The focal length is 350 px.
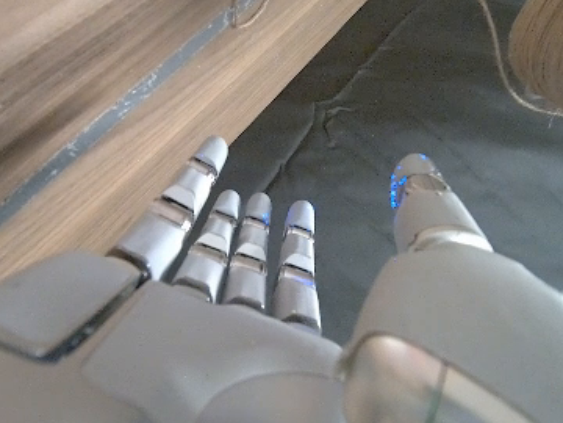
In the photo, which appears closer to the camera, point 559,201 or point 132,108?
point 132,108

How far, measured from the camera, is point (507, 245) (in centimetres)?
60.3

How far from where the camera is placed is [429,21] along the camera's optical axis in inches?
28.26

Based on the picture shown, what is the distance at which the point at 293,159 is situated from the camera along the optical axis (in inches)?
21.43

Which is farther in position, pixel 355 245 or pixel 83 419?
pixel 355 245

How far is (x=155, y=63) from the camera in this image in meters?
0.23

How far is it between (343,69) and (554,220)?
45.2 cm

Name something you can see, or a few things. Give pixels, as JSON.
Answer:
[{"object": "loose strand", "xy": [490, 22]}]

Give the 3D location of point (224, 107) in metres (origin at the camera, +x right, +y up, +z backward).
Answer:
(-0.066, 0.109, -0.398)

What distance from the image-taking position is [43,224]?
23.7 centimetres

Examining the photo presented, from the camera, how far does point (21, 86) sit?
0.15 meters

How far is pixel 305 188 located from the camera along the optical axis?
1.753ft

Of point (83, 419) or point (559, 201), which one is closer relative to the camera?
point (83, 419)

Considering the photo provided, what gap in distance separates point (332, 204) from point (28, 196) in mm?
405

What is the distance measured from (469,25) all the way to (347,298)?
59.3cm

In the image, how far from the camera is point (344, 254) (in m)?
0.53

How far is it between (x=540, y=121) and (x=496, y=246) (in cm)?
27.1

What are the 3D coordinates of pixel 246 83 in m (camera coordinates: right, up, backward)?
(-0.041, 0.135, -0.404)
